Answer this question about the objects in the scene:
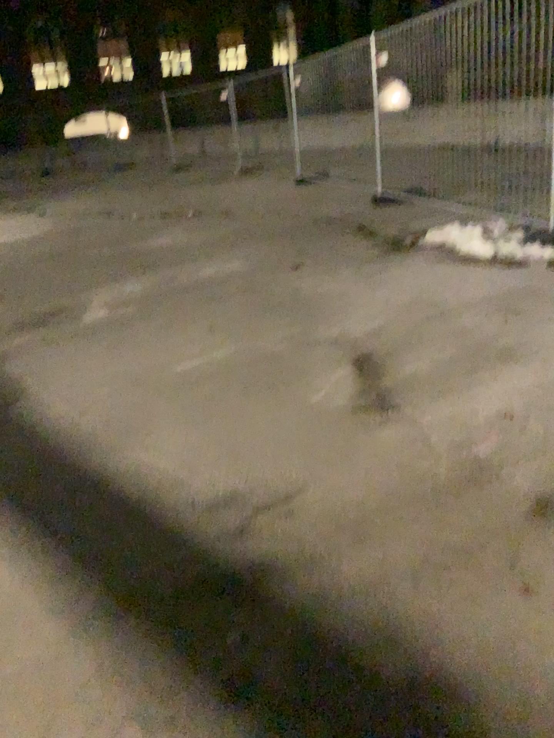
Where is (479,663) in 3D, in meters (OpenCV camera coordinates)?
(0.53, 0.79, 1.60)

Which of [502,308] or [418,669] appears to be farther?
[502,308]

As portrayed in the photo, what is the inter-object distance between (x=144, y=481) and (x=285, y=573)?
0.80 meters

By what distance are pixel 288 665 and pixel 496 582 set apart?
67 centimetres

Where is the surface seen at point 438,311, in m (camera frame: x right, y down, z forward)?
(1.03, -0.31, 3.88)

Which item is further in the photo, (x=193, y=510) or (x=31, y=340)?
(x=31, y=340)

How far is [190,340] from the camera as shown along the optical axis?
392 cm

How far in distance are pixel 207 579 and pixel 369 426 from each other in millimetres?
1049

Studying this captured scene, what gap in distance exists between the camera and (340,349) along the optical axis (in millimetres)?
3490

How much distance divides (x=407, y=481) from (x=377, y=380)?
0.83m

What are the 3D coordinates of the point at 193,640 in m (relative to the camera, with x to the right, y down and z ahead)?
(-0.24, 0.80, 1.75)

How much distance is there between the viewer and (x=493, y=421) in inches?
103

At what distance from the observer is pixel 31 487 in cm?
255

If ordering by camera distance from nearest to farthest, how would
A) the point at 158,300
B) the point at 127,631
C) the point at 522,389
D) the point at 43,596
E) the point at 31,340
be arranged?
1. the point at 127,631
2. the point at 43,596
3. the point at 522,389
4. the point at 31,340
5. the point at 158,300

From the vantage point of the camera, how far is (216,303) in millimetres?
4645

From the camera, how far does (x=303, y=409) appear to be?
2.90 m

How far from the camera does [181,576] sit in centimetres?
199

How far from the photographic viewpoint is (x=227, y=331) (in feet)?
13.1

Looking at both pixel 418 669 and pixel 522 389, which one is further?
pixel 522 389

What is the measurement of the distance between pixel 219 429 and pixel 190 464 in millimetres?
281

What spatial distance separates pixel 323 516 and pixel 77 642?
893 mm

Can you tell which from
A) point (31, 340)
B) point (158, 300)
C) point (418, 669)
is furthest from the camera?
point (158, 300)

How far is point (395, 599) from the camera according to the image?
1.82 metres
